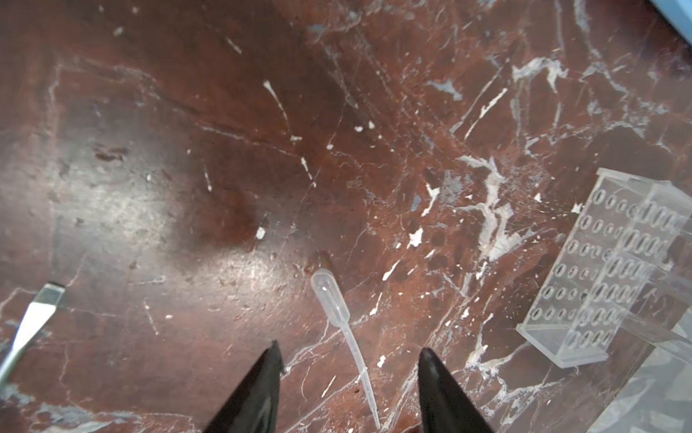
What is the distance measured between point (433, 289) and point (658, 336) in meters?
0.47

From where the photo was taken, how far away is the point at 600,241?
0.23 m

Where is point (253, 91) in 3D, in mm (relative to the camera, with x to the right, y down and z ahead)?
(-33, -42, 100)

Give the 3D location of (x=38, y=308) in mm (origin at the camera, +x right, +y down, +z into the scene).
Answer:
(-107, 30, 100)

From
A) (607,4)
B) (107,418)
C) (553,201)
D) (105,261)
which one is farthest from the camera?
(553,201)

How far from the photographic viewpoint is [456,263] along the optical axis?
17.8cm

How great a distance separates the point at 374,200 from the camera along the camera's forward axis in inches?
5.41

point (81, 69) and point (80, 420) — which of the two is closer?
point (81, 69)

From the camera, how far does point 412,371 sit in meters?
0.20

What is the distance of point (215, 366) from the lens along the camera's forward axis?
13.8cm

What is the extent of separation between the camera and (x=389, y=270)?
159 mm

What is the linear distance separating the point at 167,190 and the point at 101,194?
0.02 metres

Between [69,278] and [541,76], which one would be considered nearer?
[69,278]

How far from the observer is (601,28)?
15.2 centimetres

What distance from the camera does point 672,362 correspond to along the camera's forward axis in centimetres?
45.9

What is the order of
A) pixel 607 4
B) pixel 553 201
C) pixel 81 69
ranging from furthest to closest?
pixel 553 201, pixel 607 4, pixel 81 69

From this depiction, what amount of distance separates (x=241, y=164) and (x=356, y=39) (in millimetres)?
63

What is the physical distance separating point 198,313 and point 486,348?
21.5cm

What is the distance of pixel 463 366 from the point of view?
22.8 centimetres

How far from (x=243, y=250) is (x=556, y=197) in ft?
0.67

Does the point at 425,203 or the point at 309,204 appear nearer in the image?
the point at 309,204

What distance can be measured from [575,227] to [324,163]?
20.3cm

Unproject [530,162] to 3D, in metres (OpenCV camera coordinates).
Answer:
(0.112, -0.031, 0.170)
